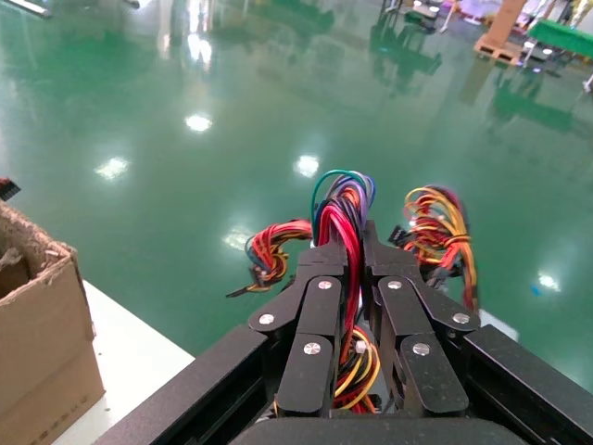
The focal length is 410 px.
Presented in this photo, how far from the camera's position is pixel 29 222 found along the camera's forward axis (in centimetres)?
43.0

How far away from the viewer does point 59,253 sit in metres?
0.411

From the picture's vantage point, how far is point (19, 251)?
44.5 cm

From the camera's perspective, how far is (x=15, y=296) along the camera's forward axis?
362 millimetres

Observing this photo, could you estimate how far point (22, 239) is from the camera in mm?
436

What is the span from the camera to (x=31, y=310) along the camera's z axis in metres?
0.384

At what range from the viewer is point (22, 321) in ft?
1.249

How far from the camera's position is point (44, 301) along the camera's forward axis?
1.297ft
